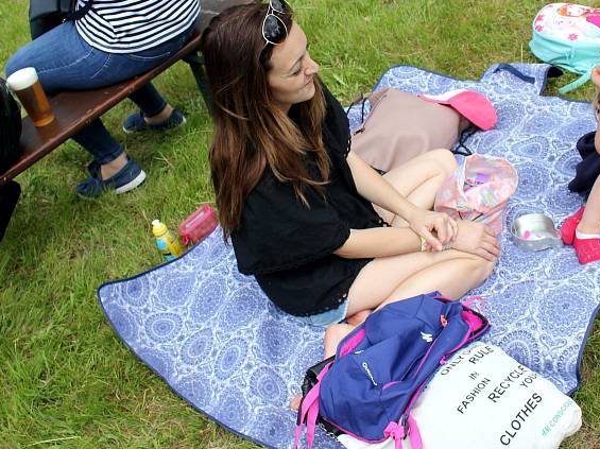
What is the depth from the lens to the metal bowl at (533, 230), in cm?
308.6
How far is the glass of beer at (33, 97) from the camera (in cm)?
336.1
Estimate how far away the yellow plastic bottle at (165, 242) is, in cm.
345.1
